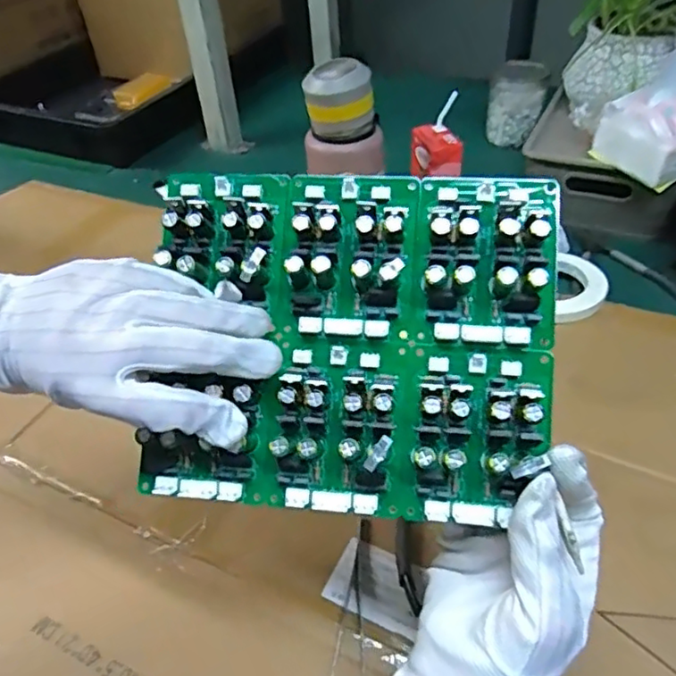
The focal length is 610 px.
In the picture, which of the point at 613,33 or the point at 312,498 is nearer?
the point at 312,498

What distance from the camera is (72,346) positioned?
28.6 centimetres

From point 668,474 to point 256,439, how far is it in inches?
13.39

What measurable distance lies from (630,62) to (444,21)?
59.21 inches

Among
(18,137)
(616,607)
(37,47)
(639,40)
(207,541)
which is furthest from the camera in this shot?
(37,47)

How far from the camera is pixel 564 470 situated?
11.32 inches

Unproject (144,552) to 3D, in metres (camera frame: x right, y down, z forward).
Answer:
(-0.145, 0.161, 0.449)

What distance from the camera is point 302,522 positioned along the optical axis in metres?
0.465

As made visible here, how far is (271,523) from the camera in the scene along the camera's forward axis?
18.33 inches

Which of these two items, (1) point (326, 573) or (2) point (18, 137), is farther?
(2) point (18, 137)

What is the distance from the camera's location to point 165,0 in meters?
1.151

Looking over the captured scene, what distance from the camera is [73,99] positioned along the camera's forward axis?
3.636ft

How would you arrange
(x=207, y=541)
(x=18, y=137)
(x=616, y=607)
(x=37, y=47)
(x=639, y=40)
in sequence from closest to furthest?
(x=616, y=607)
(x=207, y=541)
(x=639, y=40)
(x=18, y=137)
(x=37, y=47)

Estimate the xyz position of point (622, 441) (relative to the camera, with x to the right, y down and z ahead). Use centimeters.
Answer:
(22.9, 8.4, 49.5)

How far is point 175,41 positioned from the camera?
4.062 feet

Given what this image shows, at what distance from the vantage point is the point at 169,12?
1.174 meters

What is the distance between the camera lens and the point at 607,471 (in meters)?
0.476

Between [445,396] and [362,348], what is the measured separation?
5.1cm

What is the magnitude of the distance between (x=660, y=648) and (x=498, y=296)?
0.257 m

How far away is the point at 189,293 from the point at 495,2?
2.058 meters

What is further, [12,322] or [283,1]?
[283,1]

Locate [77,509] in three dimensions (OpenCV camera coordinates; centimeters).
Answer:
(-20.9, 13.7, 47.9)

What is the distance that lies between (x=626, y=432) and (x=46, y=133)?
3.212ft
